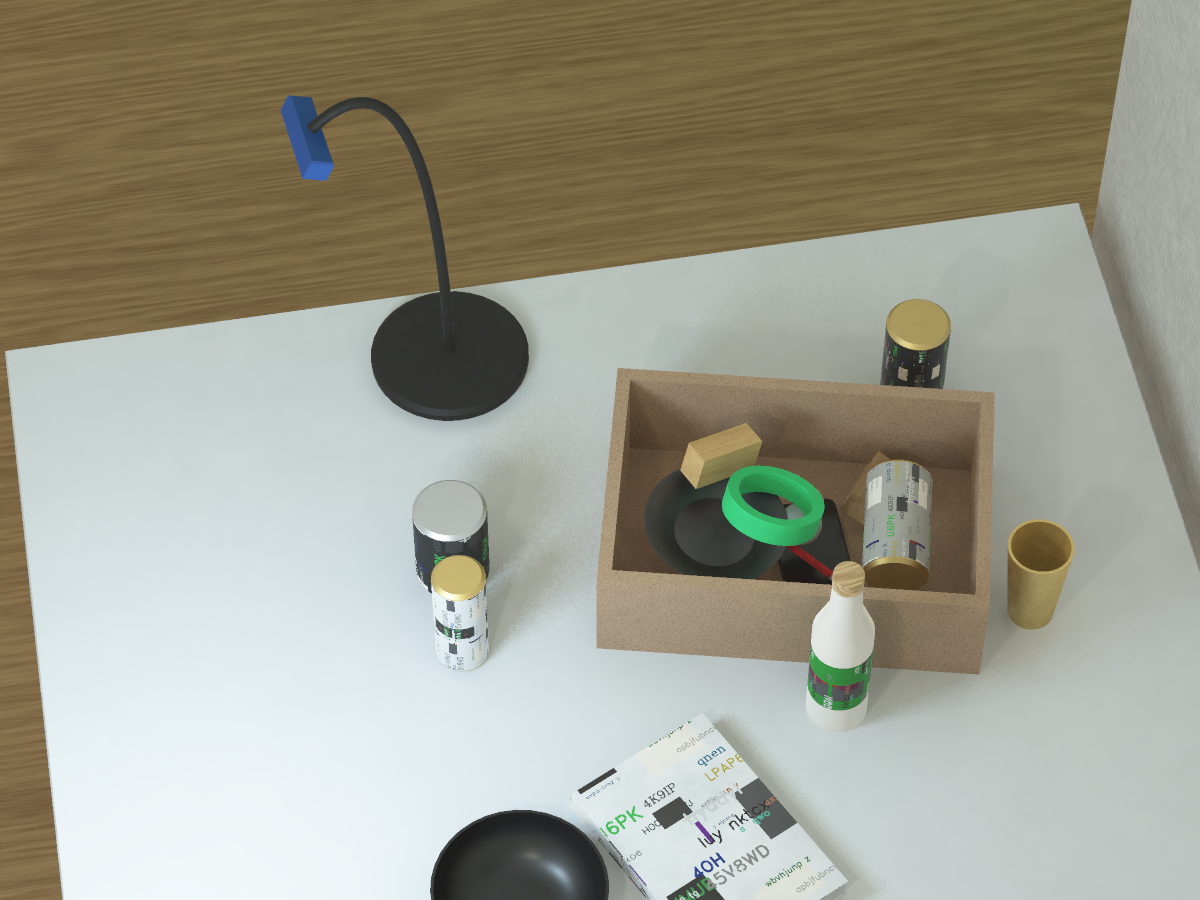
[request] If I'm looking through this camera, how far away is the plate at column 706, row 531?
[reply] About 3.7 meters.
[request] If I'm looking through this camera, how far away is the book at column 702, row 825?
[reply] About 3.6 meters.
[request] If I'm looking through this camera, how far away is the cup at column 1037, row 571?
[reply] About 3.6 meters.
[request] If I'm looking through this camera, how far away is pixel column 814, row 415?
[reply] About 3.8 meters.
